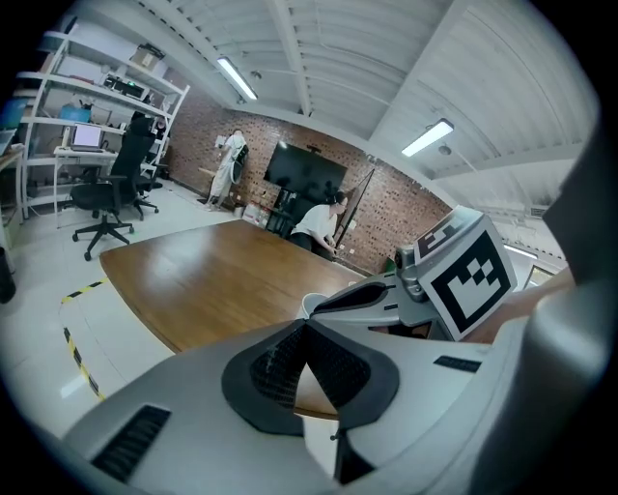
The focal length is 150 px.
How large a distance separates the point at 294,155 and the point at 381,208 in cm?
209.7

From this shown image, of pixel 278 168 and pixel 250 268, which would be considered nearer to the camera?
pixel 250 268

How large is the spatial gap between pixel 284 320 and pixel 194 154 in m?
4.74

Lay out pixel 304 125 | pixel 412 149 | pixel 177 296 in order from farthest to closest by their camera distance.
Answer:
pixel 304 125, pixel 412 149, pixel 177 296

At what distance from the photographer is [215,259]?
1.091 feet

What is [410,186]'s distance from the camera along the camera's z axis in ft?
8.87

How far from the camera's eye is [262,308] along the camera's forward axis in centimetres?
26.7

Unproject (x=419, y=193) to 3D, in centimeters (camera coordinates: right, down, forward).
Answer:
(259.8, -111.5, 271.1)

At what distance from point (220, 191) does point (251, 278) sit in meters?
2.98

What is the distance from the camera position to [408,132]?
1905 mm

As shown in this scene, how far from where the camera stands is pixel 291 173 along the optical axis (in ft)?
7.24

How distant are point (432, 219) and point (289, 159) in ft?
11.23

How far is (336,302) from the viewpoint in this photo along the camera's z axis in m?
0.17

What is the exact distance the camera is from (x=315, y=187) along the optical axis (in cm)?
222.6

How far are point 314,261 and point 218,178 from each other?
9.497 ft

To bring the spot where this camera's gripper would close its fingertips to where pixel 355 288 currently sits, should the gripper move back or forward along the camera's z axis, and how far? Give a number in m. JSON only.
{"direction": "forward", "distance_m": 0.063}

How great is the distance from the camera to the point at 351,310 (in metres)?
0.13

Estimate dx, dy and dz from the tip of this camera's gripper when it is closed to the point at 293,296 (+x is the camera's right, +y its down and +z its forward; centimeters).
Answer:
(-3.7, 7.8, 23.5)

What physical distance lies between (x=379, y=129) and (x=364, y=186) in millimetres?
1374

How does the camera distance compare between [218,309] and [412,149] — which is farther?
[412,149]

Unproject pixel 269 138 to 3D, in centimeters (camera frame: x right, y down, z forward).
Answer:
(-78.1, -234.4, 282.2)

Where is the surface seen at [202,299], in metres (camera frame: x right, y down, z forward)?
(-0.181, 0.099, 0.217)

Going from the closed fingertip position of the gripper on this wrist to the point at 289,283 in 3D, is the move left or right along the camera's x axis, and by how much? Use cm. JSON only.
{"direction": "left", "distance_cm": 5.1}

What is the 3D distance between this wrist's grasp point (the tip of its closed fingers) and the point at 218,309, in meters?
0.20

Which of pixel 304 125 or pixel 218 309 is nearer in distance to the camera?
pixel 218 309

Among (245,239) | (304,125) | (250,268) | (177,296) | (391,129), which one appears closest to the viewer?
(177,296)

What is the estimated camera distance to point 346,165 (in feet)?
9.17
